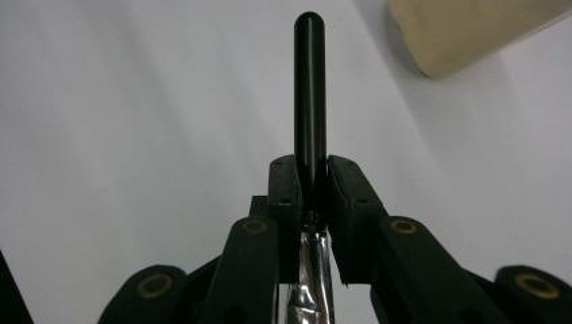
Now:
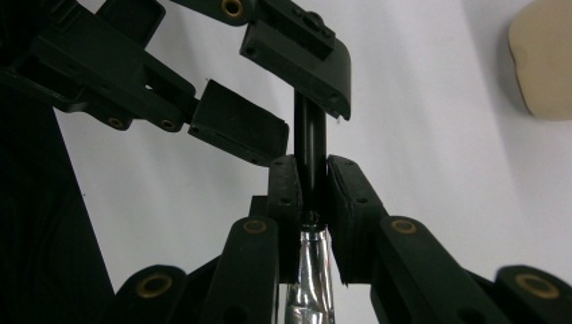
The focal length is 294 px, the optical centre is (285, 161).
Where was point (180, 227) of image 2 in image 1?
[96, 236]
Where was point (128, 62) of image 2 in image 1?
moved
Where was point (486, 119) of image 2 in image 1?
[387, 85]
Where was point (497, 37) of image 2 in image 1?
[382, 11]
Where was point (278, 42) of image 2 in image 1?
moved
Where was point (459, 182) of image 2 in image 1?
[374, 148]
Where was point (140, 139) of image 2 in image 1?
[43, 151]
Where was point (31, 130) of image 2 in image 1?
out of view
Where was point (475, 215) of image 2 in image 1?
[395, 177]
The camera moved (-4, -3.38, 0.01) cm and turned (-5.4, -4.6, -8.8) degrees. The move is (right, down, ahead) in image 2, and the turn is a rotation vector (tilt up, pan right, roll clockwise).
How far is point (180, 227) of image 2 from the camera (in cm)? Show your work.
Match in image 1: (96, 236)
Lens distortion: small
Corrected for the turn = (96, 236) rotated by (5.4, 4.6, 8.8) degrees = (124, 178)
Parallax in x = 124 - 180 = -56 px
Pixels from centre = 124 - 285 = -161 px
Depth = (focal length * move right - pixels from centre * move ahead) / parallax = (294 * (-4) - (-161) * 0.01) / (-56) = (-1176 - (-1.61)) / (-56) = -1174.39 / (-56) = 21.0 cm
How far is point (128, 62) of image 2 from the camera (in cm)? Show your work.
Match in image 1: it moved, so can't triangulate
Estimated depth ≈ 10.2 cm
